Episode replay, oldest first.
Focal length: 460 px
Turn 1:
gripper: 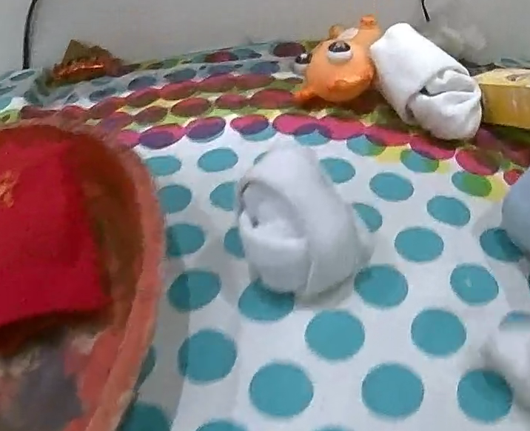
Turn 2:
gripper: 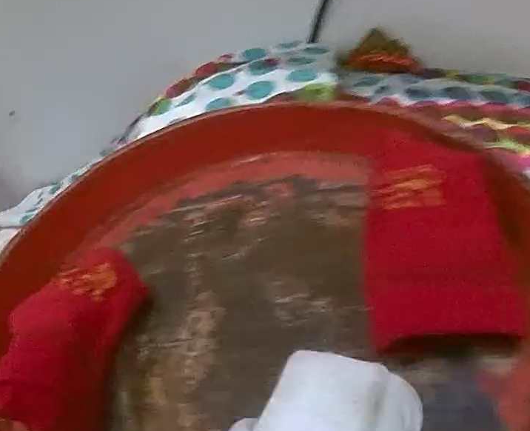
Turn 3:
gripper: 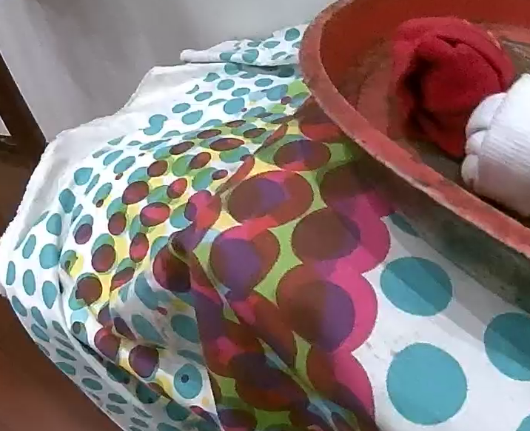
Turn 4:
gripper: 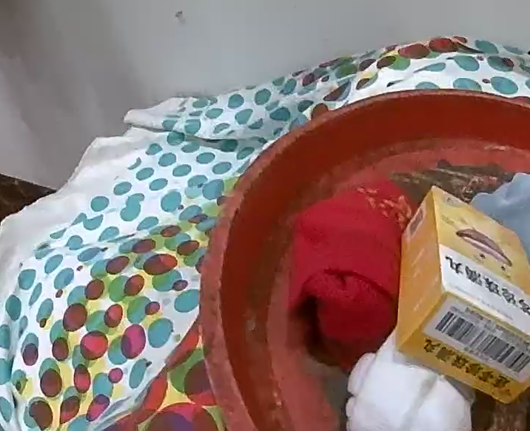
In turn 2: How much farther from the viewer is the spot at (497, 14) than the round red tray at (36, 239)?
7.4 cm

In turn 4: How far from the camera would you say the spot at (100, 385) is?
31.4 cm

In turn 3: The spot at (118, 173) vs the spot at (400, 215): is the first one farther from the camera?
yes

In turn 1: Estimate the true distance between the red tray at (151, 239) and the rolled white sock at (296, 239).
5.5 cm

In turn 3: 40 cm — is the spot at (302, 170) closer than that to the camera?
yes

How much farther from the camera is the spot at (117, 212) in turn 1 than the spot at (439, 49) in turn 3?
7.3 cm

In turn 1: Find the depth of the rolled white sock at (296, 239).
16.7 cm

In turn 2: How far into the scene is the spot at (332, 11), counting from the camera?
39.2 cm

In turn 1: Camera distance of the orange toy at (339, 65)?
28.4 cm

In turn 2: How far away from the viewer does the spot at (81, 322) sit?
19.2 cm

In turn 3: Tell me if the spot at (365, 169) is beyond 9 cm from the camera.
yes

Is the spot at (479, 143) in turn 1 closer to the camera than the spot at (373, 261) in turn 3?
no

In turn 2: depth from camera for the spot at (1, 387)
15.5 cm

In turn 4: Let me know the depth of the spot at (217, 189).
45.0 cm

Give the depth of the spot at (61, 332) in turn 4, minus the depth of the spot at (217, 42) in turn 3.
-38.4 cm

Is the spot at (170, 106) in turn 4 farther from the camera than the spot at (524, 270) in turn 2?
yes

